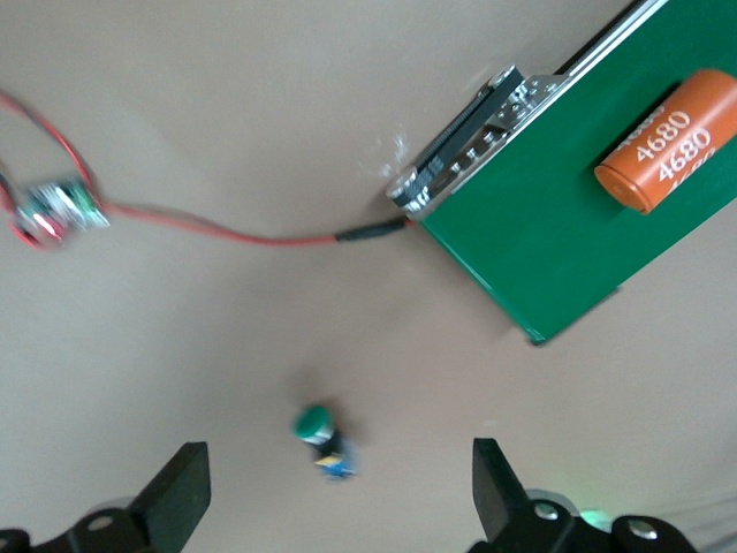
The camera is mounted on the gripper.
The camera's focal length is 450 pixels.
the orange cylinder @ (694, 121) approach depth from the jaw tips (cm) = 12.1
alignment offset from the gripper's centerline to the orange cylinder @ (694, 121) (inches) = 8.2 to the right; 5.9 up
